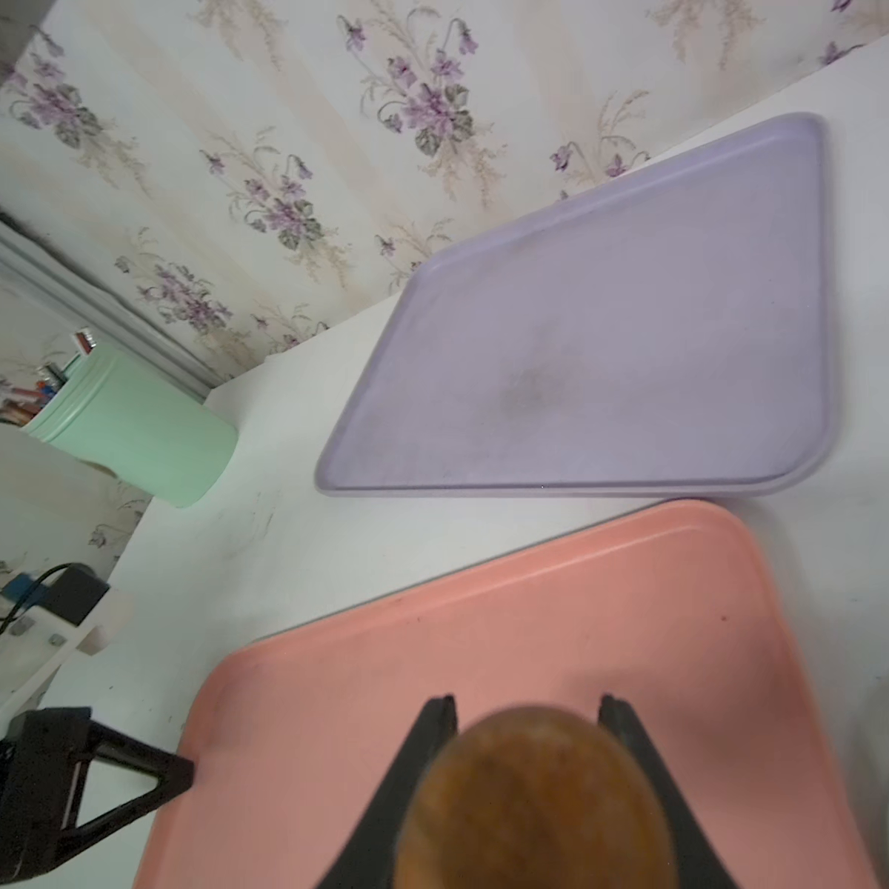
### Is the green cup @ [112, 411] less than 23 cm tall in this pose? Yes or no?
Yes.

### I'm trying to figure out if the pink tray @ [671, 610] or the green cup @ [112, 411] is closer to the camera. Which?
pink tray

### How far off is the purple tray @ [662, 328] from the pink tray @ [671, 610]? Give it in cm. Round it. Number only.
17

